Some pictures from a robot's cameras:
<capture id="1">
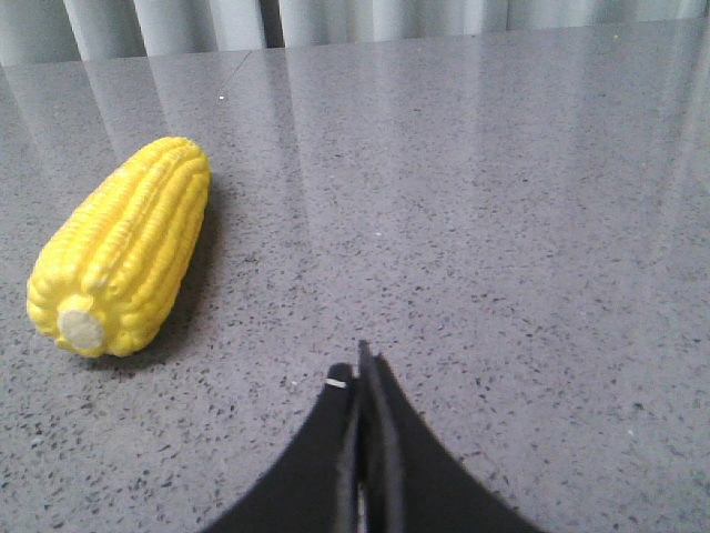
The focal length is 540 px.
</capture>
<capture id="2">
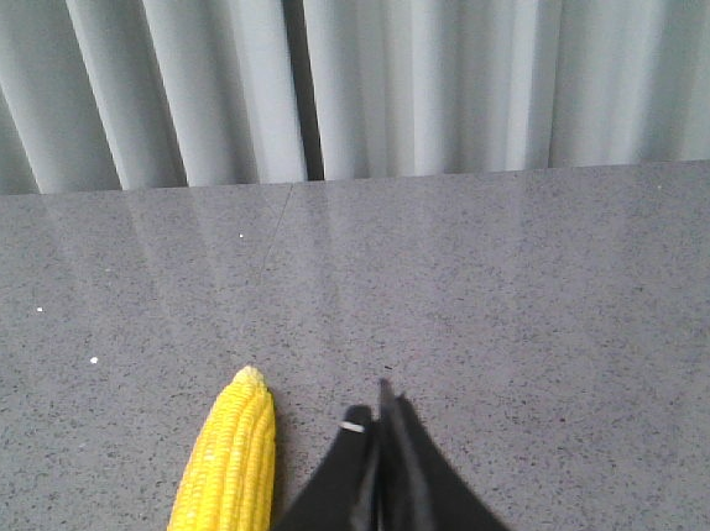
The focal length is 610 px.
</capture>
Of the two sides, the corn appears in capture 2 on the left.
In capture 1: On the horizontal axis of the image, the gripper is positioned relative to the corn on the right.
